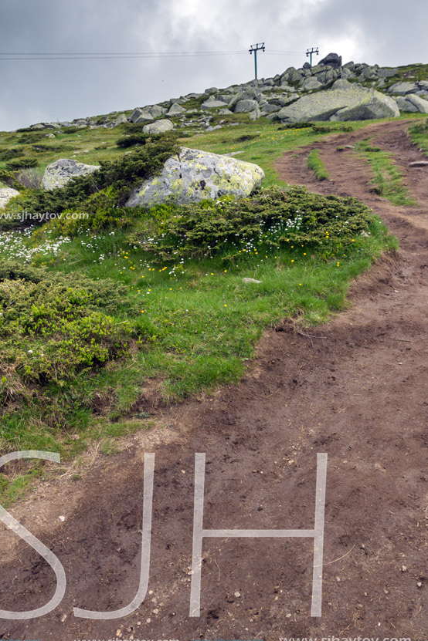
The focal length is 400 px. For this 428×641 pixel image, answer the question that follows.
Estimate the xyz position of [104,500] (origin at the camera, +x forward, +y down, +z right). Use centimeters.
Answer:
(476, 215, -130)

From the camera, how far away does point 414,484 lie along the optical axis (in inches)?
181

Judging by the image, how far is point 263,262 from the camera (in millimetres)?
9931

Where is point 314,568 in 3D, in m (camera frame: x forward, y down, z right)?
(3.82, 2.36, 0.95)

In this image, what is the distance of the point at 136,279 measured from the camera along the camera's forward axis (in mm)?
9962

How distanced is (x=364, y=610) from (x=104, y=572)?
2.43 m

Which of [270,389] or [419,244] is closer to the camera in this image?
[270,389]

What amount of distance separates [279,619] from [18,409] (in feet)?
13.9

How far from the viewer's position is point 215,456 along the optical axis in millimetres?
5372

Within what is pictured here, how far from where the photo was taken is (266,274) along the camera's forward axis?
9382 millimetres

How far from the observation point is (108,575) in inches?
156

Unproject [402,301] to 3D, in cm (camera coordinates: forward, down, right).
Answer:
(902, -41, 421)

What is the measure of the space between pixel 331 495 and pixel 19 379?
4498mm

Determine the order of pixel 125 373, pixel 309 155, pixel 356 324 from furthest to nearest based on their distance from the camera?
pixel 309 155 → pixel 356 324 → pixel 125 373

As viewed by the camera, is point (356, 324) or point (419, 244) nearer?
point (356, 324)

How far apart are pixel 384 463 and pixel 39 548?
408cm

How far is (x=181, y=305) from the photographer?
27.0 ft

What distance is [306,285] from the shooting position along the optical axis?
8847 millimetres

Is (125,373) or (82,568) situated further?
(125,373)

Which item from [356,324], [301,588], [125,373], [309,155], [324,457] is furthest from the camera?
[309,155]

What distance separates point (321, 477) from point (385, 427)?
51.4 inches

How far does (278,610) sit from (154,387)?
11.6 feet

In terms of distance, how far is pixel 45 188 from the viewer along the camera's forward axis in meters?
16.8
